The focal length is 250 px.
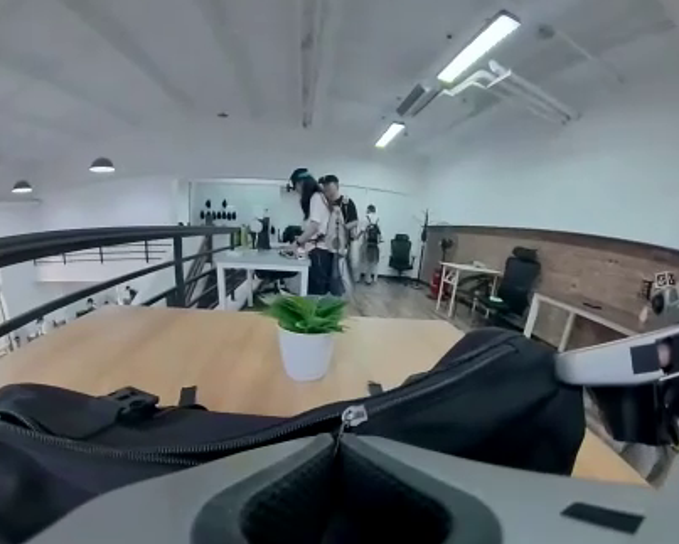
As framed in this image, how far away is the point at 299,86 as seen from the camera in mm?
3660

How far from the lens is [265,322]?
0.668m

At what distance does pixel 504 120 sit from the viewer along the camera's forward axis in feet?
10.424

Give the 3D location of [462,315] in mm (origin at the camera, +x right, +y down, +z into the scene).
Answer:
(1819, 608, 3506)

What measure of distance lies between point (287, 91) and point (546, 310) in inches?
191.88

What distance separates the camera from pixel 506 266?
2992 mm

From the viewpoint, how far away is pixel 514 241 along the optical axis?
306.6cm

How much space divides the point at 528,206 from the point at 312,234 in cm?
275.2

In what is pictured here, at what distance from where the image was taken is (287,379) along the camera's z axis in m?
0.409

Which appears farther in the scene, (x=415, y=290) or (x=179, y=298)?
(x=415, y=290)

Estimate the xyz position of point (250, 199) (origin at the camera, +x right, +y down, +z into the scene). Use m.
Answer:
(-1.984, -1.667, 5.536)

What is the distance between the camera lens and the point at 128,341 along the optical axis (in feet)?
1.534

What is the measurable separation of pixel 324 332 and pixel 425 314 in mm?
3396

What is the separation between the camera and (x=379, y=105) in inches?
160.25

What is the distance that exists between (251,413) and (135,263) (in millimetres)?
6408

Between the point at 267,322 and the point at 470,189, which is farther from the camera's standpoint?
the point at 470,189

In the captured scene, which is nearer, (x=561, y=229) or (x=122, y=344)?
(x=122, y=344)
